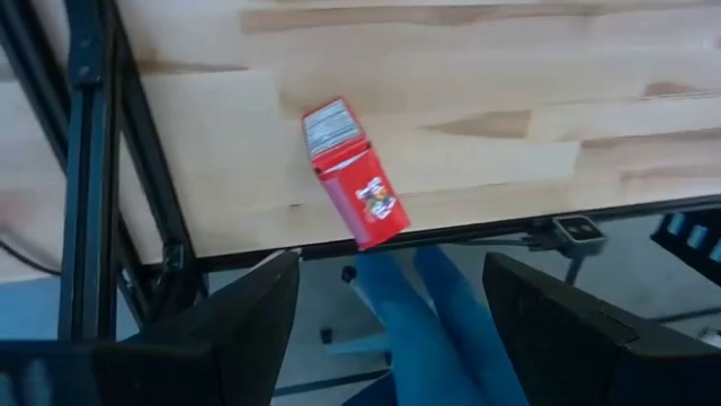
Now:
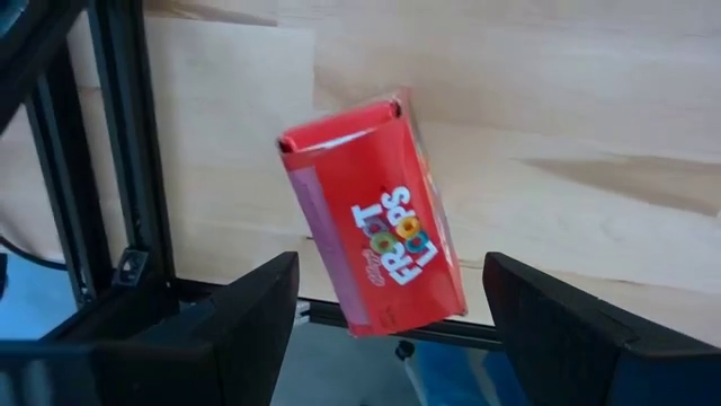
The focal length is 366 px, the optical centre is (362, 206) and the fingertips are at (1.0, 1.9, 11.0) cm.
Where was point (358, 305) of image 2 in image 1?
[364, 232]
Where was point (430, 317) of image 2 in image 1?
[396, 230]
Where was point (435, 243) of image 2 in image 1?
[394, 196]
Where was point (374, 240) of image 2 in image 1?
[368, 203]
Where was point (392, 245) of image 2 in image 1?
[376, 203]
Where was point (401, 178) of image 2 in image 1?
[375, 173]
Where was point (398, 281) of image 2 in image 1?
[381, 218]
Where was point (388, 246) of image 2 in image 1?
[374, 204]
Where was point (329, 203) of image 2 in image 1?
[345, 192]
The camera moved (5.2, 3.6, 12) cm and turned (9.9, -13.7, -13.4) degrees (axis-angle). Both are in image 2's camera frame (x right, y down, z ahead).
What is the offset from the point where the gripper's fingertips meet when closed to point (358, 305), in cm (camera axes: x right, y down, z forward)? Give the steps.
Same point in image 1: (364, 232)
Lens distortion: small
With the camera's turn undone = (364, 232) rotated by (-9.9, 13.7, 13.4) degrees = (440, 309)
Shift in x = 440 - 358 = 82 px
Pixels from centre = 440 - 362 = 78 px
Depth = (focal length * move right - pixels from centre * move ahead) / shift = (366 * 5.2 - 78 * 12) / 82 = (1903.2 - 936) / 82 = 967.2 / 82 = 11.8 cm
Right of the camera = (x - centre x) * depth / focal length = (358 - 362) * 11.8 / 366 = -0.1 cm
Down from the camera = (y - centre y) * depth / focal length = (305 - 206) * 11.8 / 366 = 3.2 cm
From the fingertips = (right, down, depth) - fingertips = (-0.1, 3.2, 11.8) - (1.0, 1.9, 11.0) = (-1.1, 1.3, 0.8) cm
Between the fingers? maybe
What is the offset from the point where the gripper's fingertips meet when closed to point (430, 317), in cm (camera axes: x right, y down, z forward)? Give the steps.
Same point in image 1: (396, 230)
Lens distortion: small
With the camera's turn undone = (396, 230) rotated by (-9.9, 13.7, 13.4) degrees = (475, 316)
Shift in x = 475 - 430 = 45 px
Pixels from centre = 475 - 362 = 113 px
Depth = (focal length * move right - pixels from centre * move ahead) / shift = (366 * 5.2 - 113 * 12) / 45 = (1903.2 - 1356) / 45 = 547.2 / 45 = 12.2 cm
Right of the camera = (x - centre x) * depth / focal length = (430 - 362) * 12.2 / 366 = 2.3 cm
Down from the camera = (y - centre y) * depth / focal length = (317 - 206) * 12.2 / 366 = 3.7 cm
From the fingertips = (right, down, depth) - fingertips = (2.3, 3.7, 12.2) - (1.0, 1.9, 11.0) = (1.3, 1.8, 1.2) cm
Between the fingers? no
